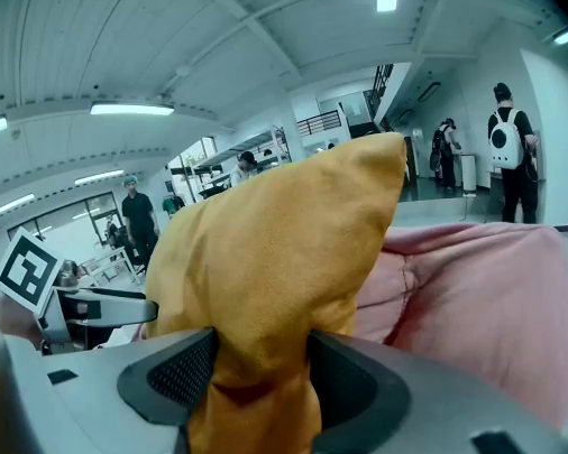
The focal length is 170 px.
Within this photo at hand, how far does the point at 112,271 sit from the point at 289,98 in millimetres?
5904

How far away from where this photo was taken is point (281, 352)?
0.087 metres

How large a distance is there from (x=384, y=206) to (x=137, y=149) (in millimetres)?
4944

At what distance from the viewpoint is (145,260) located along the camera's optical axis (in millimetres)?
2588

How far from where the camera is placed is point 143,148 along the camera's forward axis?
123.64 inches

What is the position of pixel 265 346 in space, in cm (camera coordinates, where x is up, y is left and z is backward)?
(-7.1, 1.0, -8.6)

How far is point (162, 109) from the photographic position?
1.802 metres

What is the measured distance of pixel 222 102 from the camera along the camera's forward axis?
112.23 inches

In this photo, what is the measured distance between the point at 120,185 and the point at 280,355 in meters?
6.540

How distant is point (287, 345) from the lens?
0.088 metres

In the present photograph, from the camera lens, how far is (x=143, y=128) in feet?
7.963

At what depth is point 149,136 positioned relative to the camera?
110.22 inches

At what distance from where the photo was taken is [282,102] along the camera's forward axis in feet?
8.899

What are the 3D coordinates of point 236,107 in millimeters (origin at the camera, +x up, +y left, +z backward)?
(2467, 900, -3043)

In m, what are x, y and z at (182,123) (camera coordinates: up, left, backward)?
(2.224, 2.037, -2.940)
